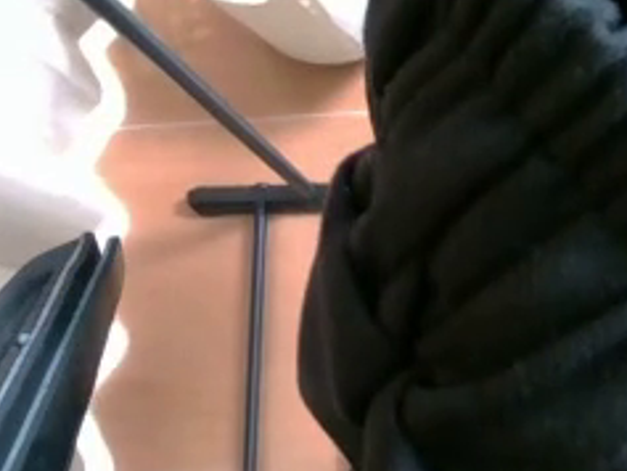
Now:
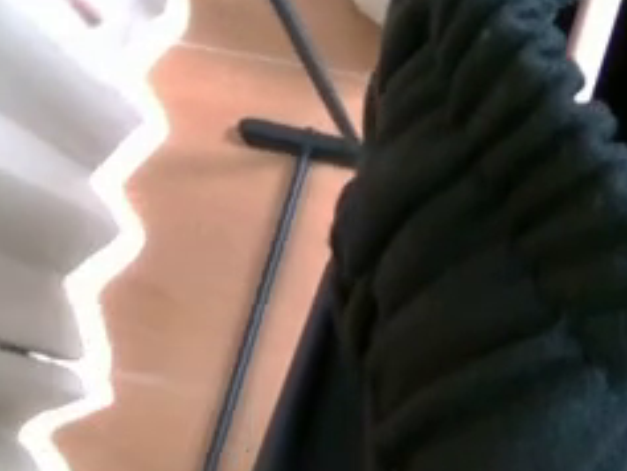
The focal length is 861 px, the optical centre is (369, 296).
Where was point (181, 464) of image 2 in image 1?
out of view
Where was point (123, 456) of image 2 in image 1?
out of view
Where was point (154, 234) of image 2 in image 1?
[134, 328]
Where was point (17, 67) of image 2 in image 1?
out of view
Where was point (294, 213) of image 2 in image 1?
[265, 273]
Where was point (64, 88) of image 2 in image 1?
[4, 212]
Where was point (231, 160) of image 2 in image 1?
[191, 234]
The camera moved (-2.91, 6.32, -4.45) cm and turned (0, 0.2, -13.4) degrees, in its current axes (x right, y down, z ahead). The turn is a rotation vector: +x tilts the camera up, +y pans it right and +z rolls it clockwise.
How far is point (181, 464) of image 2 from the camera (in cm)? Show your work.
Match in image 1: out of view, so can't triangulate
Estimated depth ~ 127.8 cm
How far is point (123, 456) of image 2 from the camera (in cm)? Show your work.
Match in image 1: out of view, so can't triangulate
Estimated depth ~ 129.5 cm
